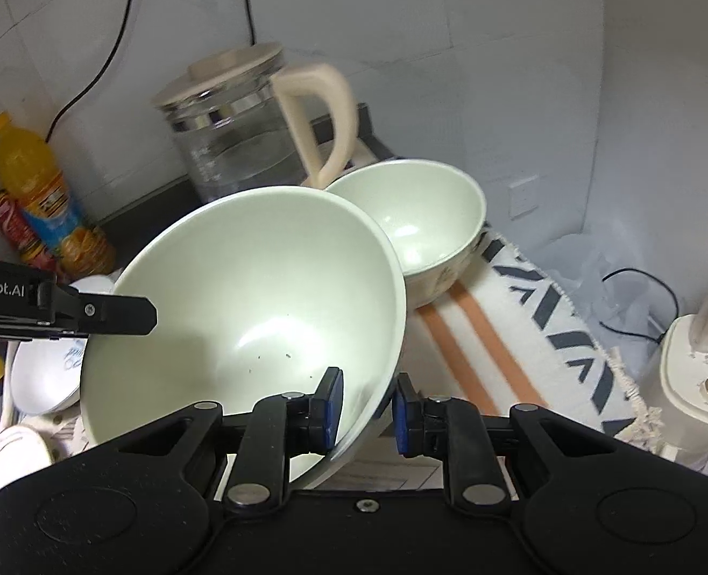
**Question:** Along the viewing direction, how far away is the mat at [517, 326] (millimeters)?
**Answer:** around 292 millimeters

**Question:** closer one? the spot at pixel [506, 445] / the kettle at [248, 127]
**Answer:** the spot at pixel [506, 445]

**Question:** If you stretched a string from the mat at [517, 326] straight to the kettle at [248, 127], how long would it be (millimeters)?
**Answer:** around 292 millimeters

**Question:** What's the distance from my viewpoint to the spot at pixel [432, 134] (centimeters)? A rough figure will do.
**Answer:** around 63 centimeters

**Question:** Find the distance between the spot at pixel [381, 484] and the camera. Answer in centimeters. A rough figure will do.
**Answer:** around 24 centimeters

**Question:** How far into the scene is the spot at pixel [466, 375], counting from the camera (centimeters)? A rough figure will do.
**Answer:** around 28 centimeters

